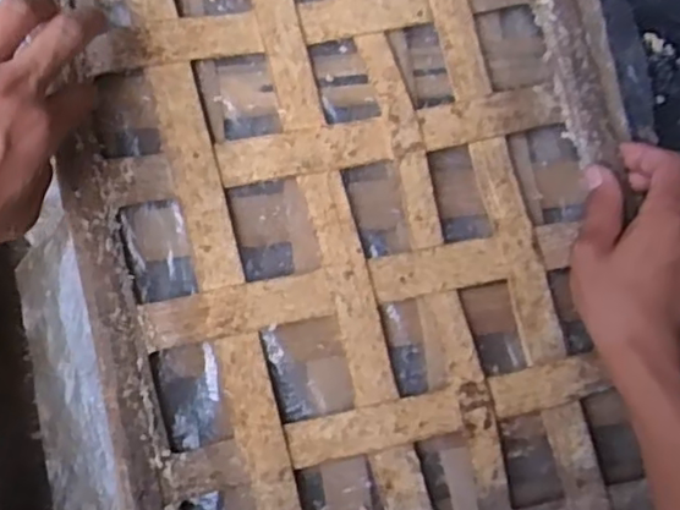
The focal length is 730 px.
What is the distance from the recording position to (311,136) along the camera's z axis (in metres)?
0.45

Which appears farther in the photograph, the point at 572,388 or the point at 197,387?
the point at 572,388

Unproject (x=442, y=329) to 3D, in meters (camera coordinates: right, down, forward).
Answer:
(0.058, 0.044, 0.452)

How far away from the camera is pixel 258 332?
422 millimetres

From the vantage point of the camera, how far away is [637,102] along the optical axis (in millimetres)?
508

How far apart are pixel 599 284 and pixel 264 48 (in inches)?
9.50

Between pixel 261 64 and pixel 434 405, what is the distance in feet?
0.76

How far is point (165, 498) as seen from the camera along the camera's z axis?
0.39m

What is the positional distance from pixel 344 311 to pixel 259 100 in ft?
0.46

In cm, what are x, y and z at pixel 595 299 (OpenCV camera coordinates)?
(14.3, 2.5, 44.7)

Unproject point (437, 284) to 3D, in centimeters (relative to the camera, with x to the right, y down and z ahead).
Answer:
(5.6, 1.7, 45.6)

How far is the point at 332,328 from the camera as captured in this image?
43.9 cm

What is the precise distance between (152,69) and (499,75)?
0.22 m

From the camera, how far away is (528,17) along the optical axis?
0.50 metres

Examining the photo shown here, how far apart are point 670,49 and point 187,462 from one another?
0.46 m

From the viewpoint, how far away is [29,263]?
16.13 inches

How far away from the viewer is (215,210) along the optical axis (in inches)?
16.63

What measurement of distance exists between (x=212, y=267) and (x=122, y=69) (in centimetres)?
12.9

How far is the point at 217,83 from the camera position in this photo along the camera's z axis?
44.3cm

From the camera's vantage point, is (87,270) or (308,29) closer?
(87,270)
